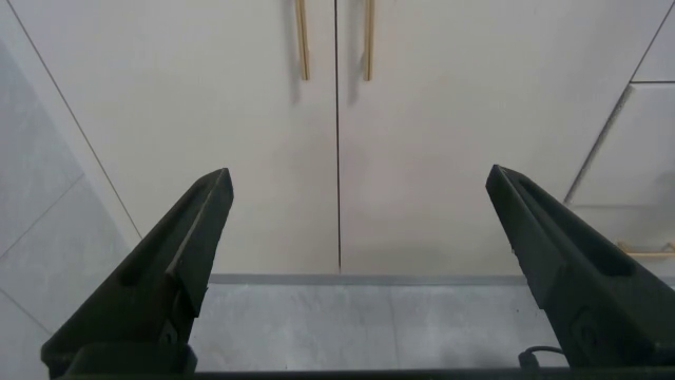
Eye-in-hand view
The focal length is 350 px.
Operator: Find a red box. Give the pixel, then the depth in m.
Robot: I can't see the red box here.
